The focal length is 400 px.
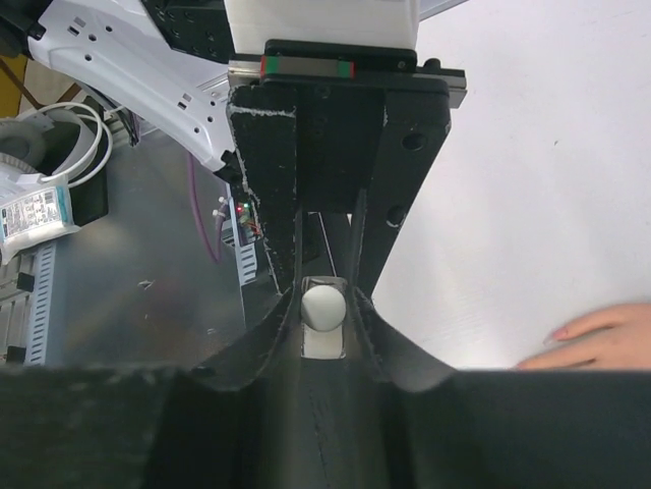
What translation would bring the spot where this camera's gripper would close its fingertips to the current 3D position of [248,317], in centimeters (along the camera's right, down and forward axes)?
(-10.1, 7.1, 36.9)

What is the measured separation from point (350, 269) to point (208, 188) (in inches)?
19.98

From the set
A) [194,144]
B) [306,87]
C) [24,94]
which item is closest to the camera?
[306,87]

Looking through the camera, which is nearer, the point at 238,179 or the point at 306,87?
the point at 306,87

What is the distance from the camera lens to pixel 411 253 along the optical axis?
48.3 centimetres

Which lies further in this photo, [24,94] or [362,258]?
[24,94]

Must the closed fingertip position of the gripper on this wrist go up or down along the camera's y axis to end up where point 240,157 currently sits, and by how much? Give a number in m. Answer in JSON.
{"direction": "up", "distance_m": 0.048}

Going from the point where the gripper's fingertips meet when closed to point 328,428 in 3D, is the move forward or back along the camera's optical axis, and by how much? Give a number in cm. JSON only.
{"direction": "forward", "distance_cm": 28.6}

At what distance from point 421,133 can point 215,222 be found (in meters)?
0.511

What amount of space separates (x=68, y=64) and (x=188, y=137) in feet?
0.381

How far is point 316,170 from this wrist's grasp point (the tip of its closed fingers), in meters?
0.052

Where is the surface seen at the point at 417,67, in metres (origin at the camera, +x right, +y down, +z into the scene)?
(0.030, -0.060, 0.131)

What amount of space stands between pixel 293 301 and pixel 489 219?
402mm

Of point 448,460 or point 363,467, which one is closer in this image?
point 448,460

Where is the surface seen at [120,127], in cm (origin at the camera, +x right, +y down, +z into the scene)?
(-38.8, -22.9, 74.1)

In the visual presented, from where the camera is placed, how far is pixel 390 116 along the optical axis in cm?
11.9

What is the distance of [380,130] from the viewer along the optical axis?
12.2cm

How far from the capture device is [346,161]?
0.516 ft

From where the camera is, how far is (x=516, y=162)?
485 mm

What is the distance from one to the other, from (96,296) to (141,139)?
29.6cm

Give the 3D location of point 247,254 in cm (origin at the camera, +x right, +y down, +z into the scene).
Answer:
(-11.1, 0.6, 55.7)

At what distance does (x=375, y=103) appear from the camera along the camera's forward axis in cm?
12.7

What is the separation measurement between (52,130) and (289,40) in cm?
81.5

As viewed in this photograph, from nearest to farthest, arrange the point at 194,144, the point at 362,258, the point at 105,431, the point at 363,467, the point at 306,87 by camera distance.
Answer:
the point at 105,431
the point at 363,467
the point at 306,87
the point at 362,258
the point at 194,144

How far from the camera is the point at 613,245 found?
0.415 metres

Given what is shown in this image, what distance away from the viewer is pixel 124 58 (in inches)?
14.31

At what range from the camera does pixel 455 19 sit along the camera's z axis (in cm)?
60.6
